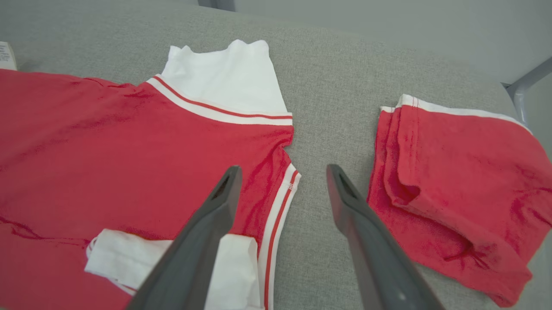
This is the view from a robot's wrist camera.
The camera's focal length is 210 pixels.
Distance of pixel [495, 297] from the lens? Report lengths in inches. I'd estimate 6.7in.
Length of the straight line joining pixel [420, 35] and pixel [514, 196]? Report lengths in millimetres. About 561mm, straight-line.
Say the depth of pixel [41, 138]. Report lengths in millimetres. Roughly 215mm.
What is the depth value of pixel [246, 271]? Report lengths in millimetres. 161mm, roughly.
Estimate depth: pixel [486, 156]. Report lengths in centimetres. The camera is 17.9cm from pixel [486, 156].
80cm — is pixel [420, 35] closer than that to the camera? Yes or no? yes
